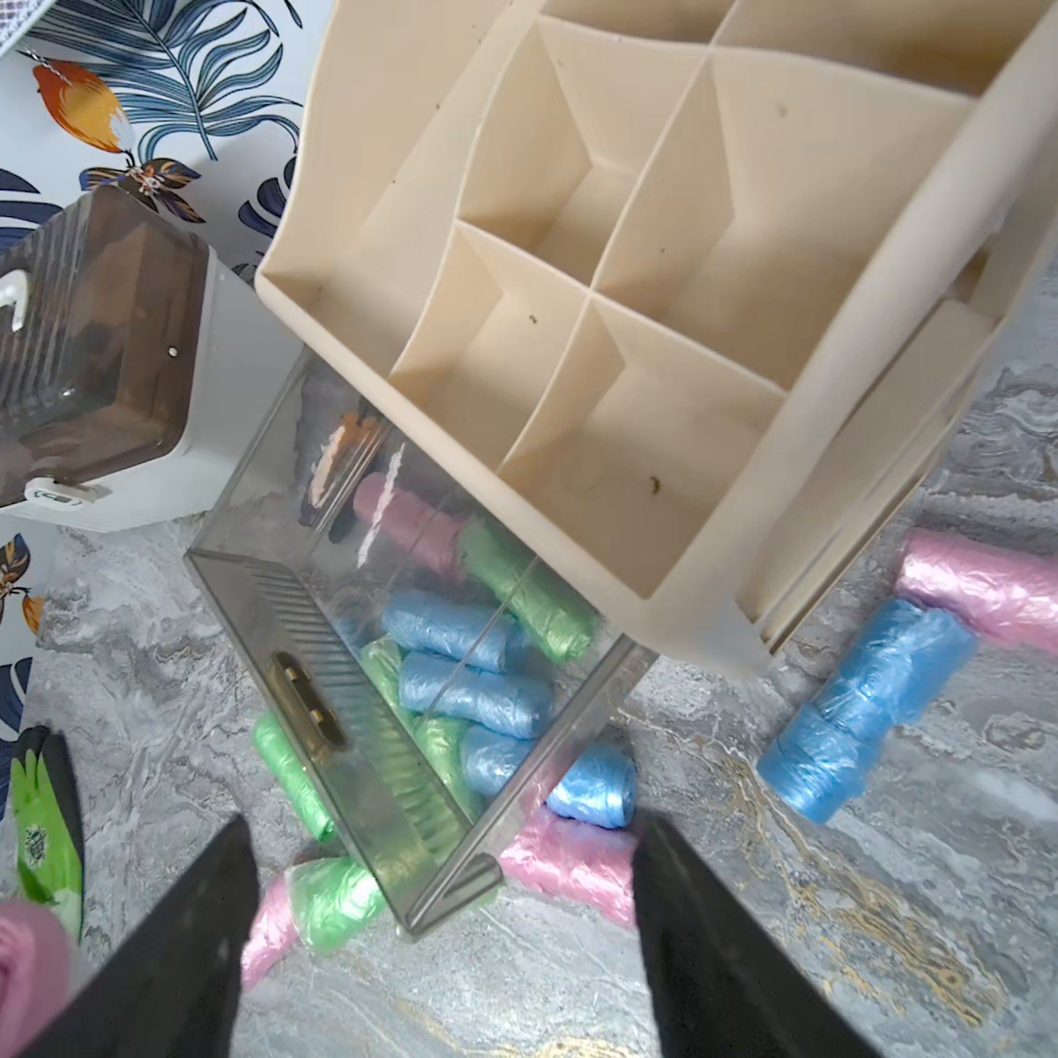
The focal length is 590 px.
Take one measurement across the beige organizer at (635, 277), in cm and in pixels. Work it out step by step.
Real size ≈ 24.1 cm
Opposite edges: (327, 40), (981, 361)
Size in pixels = √((981 − 327)² + (361 − 40)²) = 729 px
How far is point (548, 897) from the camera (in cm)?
36.7
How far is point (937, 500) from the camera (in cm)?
31.8
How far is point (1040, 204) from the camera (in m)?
0.14
